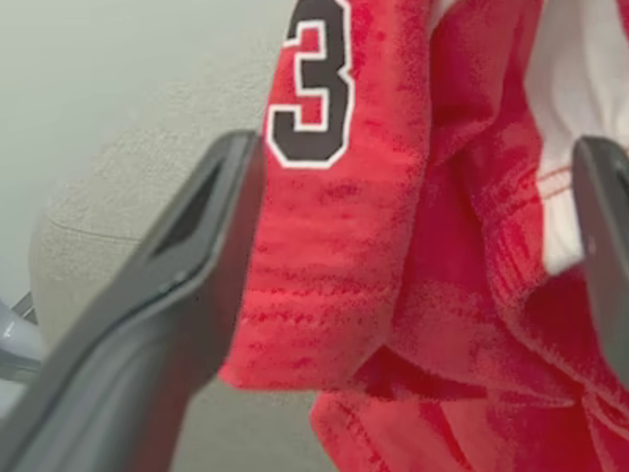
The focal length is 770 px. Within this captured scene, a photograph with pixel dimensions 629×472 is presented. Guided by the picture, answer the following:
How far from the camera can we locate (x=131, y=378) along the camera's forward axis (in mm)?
72

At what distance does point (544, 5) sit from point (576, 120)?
0.064 feet

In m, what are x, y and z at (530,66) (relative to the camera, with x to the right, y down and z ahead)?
(0.036, -0.028, 0.123)

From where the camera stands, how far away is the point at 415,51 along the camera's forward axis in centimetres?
11.0

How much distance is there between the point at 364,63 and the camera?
114mm

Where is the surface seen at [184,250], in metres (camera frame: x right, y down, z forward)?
(-0.013, 0.001, 0.084)

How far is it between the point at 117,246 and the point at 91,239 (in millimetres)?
26

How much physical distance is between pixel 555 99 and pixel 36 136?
34.48 inches

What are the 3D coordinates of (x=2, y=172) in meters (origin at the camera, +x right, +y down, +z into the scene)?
(-0.340, -0.073, 0.886)

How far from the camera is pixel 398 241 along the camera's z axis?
122mm

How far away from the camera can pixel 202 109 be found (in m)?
0.55

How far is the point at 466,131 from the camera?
122 millimetres

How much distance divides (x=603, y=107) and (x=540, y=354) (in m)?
0.05

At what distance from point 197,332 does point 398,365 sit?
76 millimetres

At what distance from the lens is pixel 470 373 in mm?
145

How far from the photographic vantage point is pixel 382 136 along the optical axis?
0.378 ft

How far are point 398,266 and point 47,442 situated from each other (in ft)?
0.23

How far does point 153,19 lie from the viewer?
1.05 m
